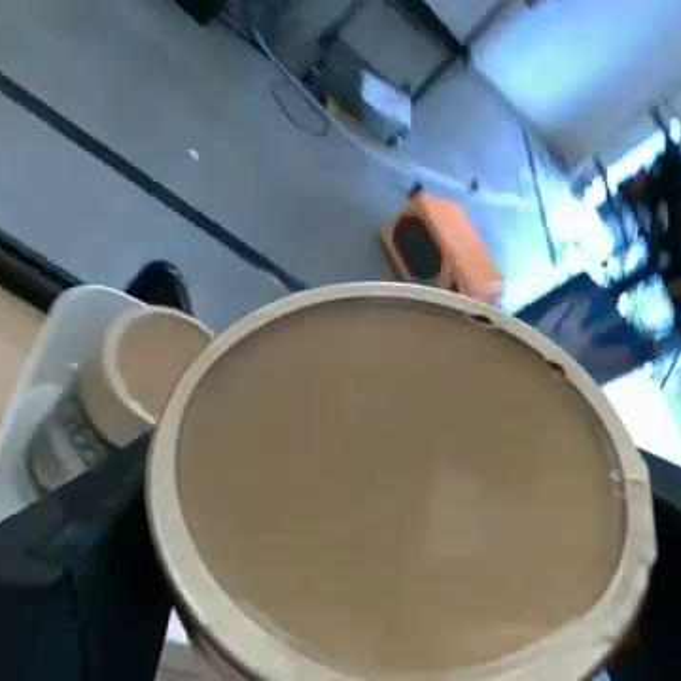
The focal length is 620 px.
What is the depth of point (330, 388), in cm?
8.5
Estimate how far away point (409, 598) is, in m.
0.071
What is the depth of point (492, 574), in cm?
7.2
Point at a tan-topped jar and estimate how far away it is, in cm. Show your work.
Pixel: (401, 471)
Endpoints: (144, 481), (649, 481)
Size in the image = 649 - 144 = 505 px
Physical size ≈ 6.4 cm
Depth = focal length · physical size / size in the image = 620 · 6.4 / 505 = 7.9 cm
